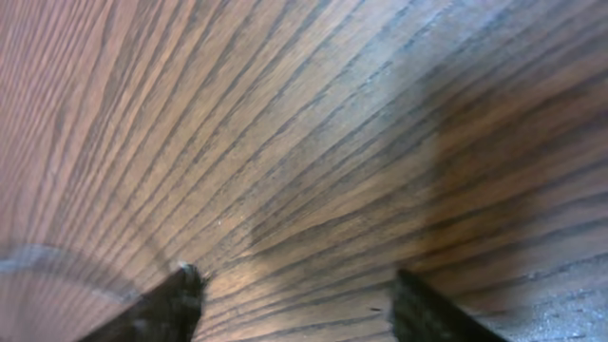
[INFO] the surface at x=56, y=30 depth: 15.3 cm.
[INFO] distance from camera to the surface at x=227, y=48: 10.9 cm.
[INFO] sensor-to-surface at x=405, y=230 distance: 9.5 cm.
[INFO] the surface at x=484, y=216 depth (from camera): 8.4 cm.
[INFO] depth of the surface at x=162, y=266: 15.8 cm.
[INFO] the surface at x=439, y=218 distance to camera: 9.0 cm.
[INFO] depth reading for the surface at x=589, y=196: 7.3 cm.
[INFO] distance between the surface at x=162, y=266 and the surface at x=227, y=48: 11.4 cm.
